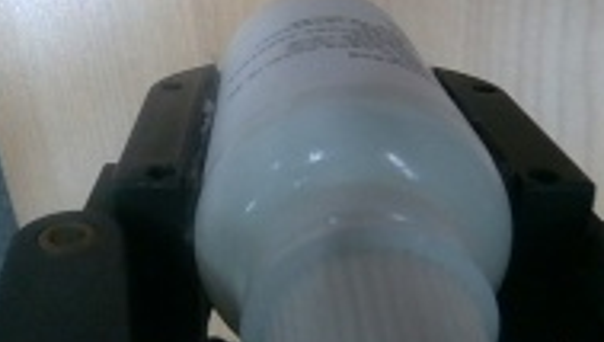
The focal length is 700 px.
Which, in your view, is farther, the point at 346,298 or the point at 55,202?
the point at 55,202

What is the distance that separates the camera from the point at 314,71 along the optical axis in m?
0.078

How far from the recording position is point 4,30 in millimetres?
228

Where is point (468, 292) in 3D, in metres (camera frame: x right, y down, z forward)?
(0.015, 0.011, 0.067)

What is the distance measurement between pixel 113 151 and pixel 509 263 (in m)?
0.196

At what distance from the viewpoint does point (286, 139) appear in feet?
0.234

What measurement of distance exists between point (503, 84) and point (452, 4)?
0.121 ft

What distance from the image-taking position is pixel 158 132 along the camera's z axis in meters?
0.086

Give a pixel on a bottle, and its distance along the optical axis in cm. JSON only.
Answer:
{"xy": [349, 193], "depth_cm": 6.9}

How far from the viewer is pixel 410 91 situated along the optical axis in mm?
77

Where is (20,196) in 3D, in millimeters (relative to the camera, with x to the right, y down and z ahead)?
(-106, 10, 256)

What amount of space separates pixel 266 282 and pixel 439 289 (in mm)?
16

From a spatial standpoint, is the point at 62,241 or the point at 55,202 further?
the point at 55,202

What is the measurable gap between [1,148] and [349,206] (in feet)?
0.700

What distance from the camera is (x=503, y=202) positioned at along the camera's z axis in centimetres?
7.7

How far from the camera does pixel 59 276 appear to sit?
0.066m

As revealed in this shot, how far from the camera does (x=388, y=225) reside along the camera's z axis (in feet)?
0.216

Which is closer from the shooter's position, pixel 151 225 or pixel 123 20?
pixel 151 225
